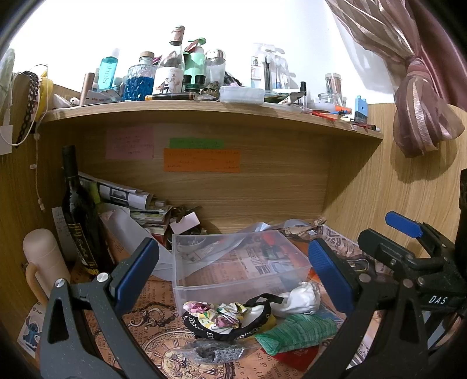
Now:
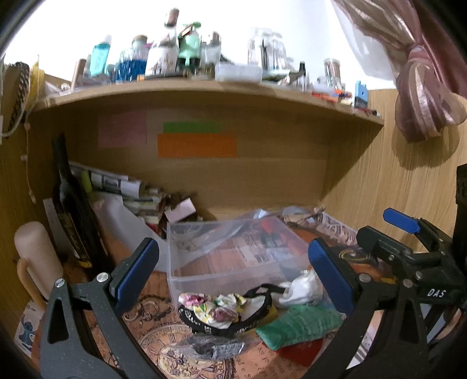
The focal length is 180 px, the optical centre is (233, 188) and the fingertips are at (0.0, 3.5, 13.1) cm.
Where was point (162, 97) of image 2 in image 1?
[169, 115]
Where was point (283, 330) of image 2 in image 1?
[281, 337]
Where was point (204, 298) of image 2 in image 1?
[207, 306]
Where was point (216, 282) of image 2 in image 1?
[218, 291]
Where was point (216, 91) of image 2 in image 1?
[221, 111]
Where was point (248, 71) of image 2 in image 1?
[251, 93]
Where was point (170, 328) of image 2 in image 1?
[174, 334]
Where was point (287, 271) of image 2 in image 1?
[286, 282]
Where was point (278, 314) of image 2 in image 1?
[277, 322]
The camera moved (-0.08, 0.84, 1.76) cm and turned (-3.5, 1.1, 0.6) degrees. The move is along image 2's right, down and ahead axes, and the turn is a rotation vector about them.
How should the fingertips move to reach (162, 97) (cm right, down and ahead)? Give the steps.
Same point in image 1: (169, 115)
Lens distortion: too large to triangulate
Depth ~ 26.1 cm
Right of the camera ~ -12.2 cm
Down from the camera ~ -15.6 cm
From the fingertips = (right, down, depth) - fingertips = (-12.2, -15.6, 26.1) - (0.0, 3.5, 13.1) = (-12.2, -19.1, 13.0) cm
Between the fingers? no
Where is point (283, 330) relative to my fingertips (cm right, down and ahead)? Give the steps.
Same point in image 1: (281, 337)
Lens distortion: too large to triangulate
Depth ~ 17.9 cm
Right of the camera ~ 6.8 cm
Down from the camera ~ 19.3 cm
From the fingertips = (right, down, depth) - fingertips = (6.8, 19.3, 17.9) - (0.0, 3.5, 13.1) = (6.8, 15.8, 4.8) cm
Between the fingers? no
